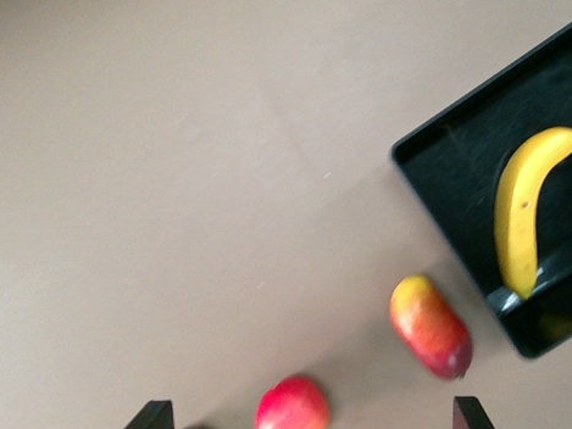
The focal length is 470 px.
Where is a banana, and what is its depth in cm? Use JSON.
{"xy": [522, 177], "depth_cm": 48.0}
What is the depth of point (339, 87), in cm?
51.0
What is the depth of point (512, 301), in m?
0.532
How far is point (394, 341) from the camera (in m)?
0.546
